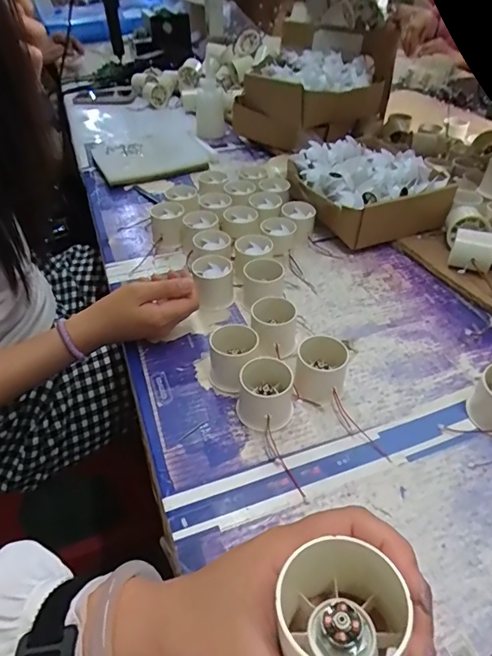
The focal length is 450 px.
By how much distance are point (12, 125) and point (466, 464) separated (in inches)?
20.28

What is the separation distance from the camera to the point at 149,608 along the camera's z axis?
223 millimetres

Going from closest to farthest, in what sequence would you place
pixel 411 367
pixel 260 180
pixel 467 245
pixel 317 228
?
pixel 411 367, pixel 467 245, pixel 317 228, pixel 260 180

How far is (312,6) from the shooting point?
960 mm

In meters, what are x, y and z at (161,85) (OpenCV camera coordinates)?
(-0.214, -0.616, 1.152)

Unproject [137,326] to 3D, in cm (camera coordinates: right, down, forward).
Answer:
(-11.8, -0.2, 49.2)

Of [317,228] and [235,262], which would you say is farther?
[317,228]

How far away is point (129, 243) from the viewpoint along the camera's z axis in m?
0.70

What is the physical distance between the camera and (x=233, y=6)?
4.342 ft

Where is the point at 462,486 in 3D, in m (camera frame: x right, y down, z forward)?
(0.190, 0.139, 0.396)

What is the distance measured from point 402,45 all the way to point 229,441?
1667mm

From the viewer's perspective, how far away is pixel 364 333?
21.50 inches

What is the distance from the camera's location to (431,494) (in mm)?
393

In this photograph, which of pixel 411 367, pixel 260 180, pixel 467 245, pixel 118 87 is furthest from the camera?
pixel 118 87

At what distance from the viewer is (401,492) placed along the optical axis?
1.296ft

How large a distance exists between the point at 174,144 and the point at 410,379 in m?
0.76

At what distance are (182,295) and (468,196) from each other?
1.545ft

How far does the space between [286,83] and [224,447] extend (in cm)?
70.0

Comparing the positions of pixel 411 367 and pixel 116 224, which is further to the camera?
pixel 116 224

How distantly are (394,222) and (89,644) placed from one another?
60.8 centimetres

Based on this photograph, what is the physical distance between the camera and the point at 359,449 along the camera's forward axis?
0.43m

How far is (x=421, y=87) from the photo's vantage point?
129.3cm
